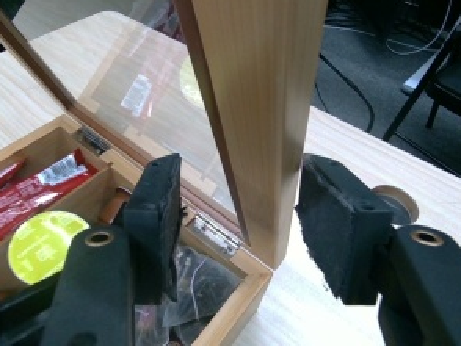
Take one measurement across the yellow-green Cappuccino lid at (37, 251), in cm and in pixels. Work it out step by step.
Real span ≈ 4.9 cm
Edges: (21, 278), (62, 211)
Span in the image = √((62 − 21)² + (278 − 211)²) = 79 px
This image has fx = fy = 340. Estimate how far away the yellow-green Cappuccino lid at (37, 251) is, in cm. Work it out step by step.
Distance = focal length × real span / span in the image = 340 × 4.9 / 79 = 21.1 cm
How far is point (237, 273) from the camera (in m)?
0.223
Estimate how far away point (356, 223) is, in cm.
7.0
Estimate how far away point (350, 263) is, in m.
0.071
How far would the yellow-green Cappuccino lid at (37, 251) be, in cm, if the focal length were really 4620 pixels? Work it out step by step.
Distance = focal length × real span / span in the image = 4620 × 4.9 / 79 = 286.6 cm
